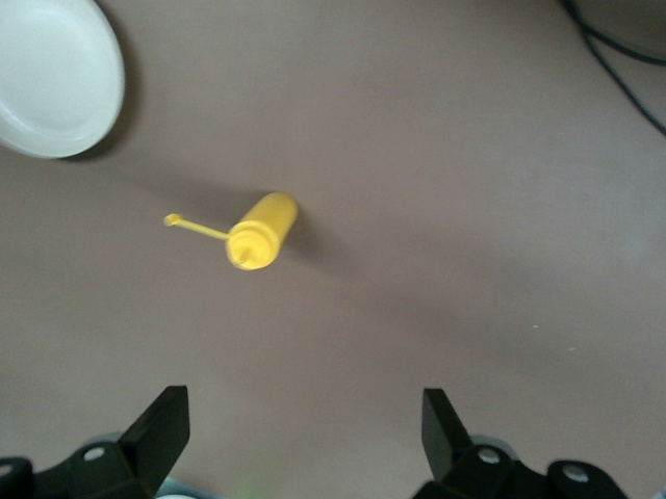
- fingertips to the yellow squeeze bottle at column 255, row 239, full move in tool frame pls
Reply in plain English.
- Relative to the gripper's fingertips, the yellow squeeze bottle at column 255, row 239 is positioned 6.1 cm to the left, 4.6 cm up and 21.5 cm forward.
